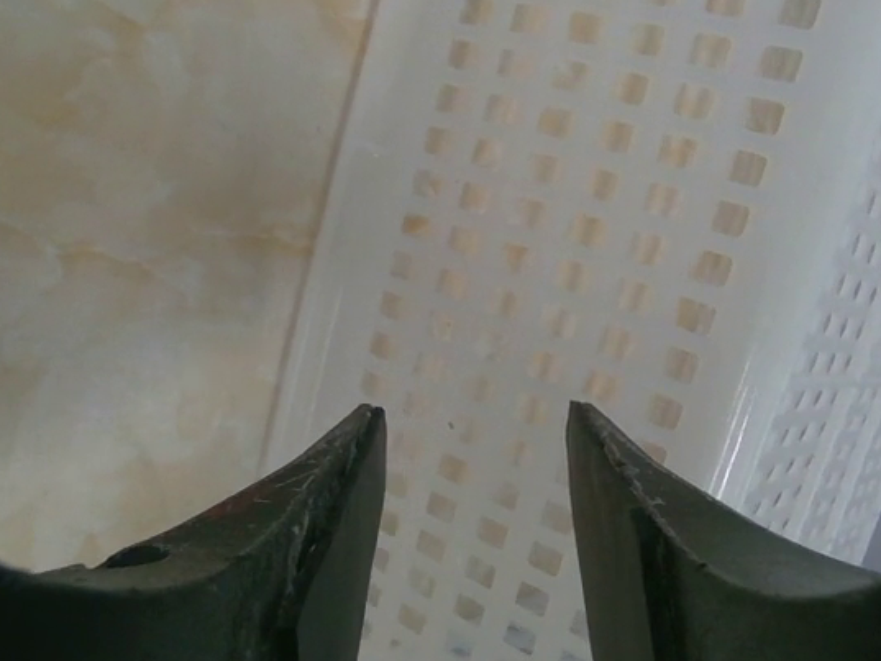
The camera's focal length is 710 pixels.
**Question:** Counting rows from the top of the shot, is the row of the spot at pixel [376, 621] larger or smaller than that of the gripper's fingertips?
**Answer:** larger

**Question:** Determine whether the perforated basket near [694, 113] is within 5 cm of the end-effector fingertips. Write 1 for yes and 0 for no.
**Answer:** 0

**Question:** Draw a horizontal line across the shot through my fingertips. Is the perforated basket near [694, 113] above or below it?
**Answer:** above

